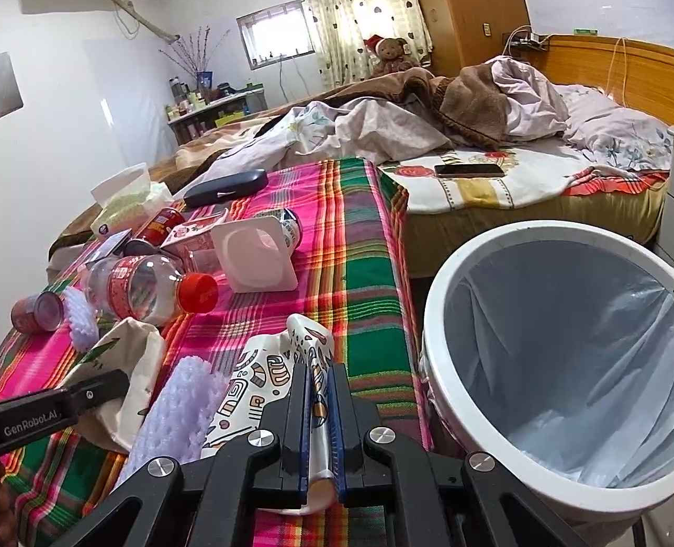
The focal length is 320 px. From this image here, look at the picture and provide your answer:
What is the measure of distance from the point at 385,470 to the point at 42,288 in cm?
168.4

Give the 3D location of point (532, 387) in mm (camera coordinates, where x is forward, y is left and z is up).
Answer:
(269, -201, -110)

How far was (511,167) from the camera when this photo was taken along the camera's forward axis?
65.6cm

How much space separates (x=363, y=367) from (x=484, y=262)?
5.38 inches

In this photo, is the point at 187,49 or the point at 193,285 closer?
the point at 193,285

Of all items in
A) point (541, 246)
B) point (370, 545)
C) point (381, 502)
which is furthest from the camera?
point (541, 246)

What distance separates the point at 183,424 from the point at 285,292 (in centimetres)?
13.9

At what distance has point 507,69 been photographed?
30.30 inches

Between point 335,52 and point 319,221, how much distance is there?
98.38 inches

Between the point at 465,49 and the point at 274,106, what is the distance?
1.643 meters

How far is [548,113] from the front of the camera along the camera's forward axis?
66.9cm

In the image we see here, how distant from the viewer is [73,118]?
121.0 centimetres

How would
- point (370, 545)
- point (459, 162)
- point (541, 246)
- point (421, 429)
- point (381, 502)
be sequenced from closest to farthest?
point (381, 502) → point (370, 545) → point (421, 429) → point (541, 246) → point (459, 162)

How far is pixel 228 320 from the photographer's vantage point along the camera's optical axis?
233 mm

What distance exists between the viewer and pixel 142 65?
1770mm

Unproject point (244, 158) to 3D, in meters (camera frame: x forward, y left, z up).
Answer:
(0.674, 0.203, 0.261)

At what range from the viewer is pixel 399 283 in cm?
23.7

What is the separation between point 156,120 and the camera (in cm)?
200.5

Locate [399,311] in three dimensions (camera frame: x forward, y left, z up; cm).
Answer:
(20.9, -4.1, -2.5)

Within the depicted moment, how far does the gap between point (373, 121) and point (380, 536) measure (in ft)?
2.784

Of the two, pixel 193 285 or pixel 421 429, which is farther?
pixel 193 285

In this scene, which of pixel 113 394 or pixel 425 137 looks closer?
pixel 113 394

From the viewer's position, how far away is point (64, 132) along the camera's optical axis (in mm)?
1154
